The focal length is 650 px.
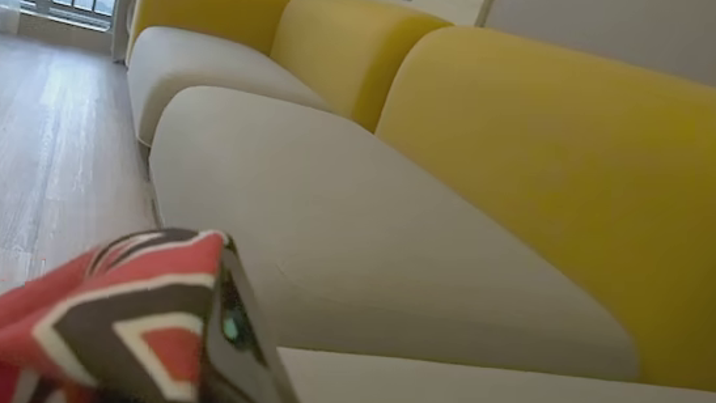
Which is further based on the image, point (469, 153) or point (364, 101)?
point (364, 101)

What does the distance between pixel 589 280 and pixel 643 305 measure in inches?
3.91

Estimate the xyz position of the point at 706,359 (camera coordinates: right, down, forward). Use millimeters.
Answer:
(433, 200, 973)

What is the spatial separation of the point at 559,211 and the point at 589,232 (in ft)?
0.27

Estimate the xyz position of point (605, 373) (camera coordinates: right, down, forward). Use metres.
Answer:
(0.307, 0.221, 0.953)

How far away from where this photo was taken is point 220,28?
111.83 inches

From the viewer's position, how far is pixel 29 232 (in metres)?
1.33

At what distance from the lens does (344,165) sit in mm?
1266

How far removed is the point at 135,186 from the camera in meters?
1.77

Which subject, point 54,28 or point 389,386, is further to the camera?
point 54,28

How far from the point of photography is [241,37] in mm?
2874

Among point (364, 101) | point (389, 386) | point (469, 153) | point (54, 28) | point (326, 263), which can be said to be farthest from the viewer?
point (54, 28)

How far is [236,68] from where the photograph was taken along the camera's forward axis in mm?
1969

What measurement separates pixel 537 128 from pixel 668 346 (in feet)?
1.57

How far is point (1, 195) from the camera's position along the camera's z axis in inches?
56.67

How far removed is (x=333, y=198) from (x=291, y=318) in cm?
33.2

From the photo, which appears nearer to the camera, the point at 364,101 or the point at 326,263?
the point at 326,263

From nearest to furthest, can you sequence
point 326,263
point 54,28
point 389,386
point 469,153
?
point 389,386 → point 326,263 → point 469,153 → point 54,28

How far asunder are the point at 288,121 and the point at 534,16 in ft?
2.74

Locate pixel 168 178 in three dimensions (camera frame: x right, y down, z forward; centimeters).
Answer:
(-40.7, -4.7, 136.4)

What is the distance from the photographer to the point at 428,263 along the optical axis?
3.004 ft

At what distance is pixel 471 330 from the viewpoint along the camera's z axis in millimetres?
853

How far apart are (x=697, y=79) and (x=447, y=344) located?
0.92 m
